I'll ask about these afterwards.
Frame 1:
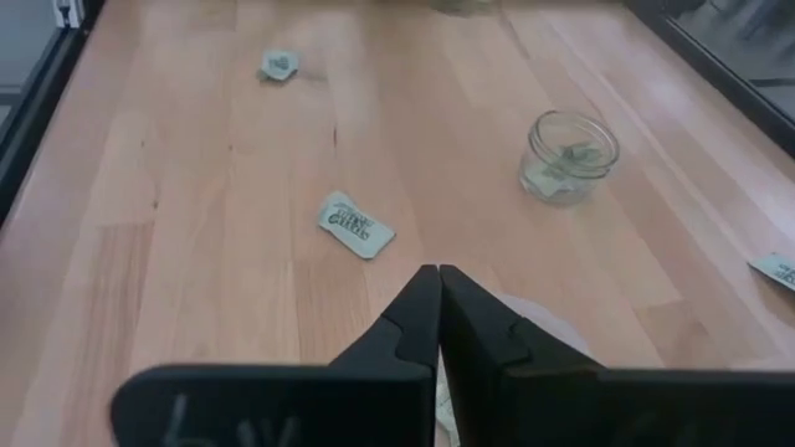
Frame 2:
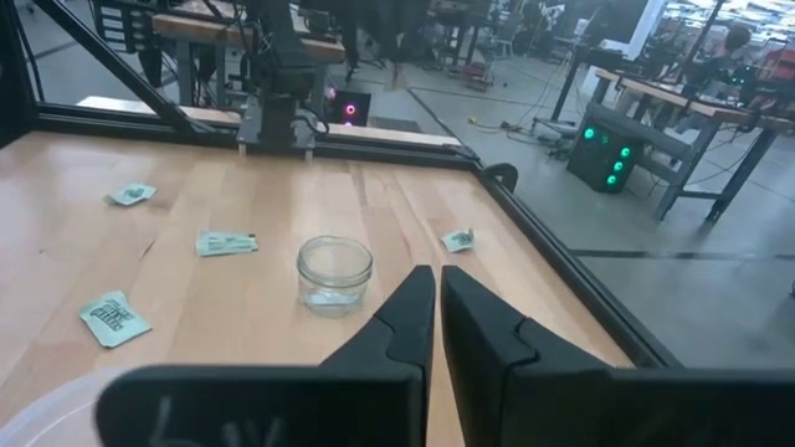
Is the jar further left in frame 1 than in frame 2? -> no
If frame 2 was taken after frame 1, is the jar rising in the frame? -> no
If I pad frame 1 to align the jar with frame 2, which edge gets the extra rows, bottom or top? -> top
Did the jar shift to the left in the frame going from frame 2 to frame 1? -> no
